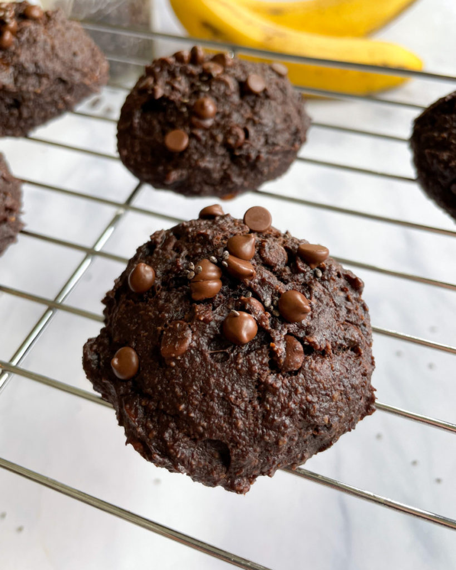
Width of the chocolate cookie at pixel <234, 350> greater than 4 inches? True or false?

False.

